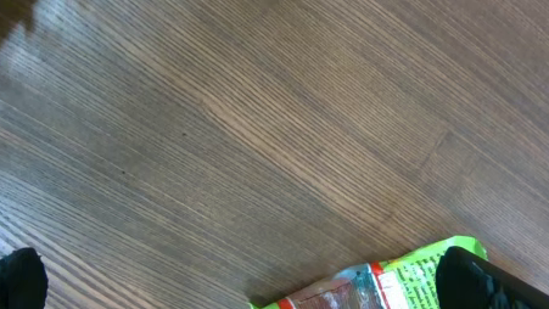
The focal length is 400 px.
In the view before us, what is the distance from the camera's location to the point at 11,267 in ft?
0.266

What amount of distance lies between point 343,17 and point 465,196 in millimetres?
169

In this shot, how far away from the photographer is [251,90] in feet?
0.873

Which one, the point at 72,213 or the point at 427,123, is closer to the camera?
the point at 72,213

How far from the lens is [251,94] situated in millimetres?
266

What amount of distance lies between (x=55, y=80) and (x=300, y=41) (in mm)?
161

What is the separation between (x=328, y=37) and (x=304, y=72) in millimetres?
30

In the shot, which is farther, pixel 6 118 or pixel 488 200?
pixel 488 200

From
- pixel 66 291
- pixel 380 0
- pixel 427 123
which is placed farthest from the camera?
pixel 427 123

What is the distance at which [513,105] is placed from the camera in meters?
0.324

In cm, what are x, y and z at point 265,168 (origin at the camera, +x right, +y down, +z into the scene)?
(-0.7, 0.9, 27.5)

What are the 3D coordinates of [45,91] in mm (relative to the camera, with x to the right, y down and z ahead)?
(-141, -38, 231)

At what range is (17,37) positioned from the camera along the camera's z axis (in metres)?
0.223

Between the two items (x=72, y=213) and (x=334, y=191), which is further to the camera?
(x=334, y=191)

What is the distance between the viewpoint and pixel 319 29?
27.4 cm

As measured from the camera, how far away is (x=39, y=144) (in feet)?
0.766

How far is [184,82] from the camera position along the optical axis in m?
0.253

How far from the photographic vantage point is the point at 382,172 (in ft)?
0.983

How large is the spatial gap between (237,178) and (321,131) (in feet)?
0.223

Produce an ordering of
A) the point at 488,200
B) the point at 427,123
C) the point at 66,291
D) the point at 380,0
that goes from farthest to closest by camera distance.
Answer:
the point at 488,200
the point at 427,123
the point at 380,0
the point at 66,291

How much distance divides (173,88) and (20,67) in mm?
93

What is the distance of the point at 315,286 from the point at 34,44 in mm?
249

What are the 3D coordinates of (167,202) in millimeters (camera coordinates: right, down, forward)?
(-71, 32, 259)
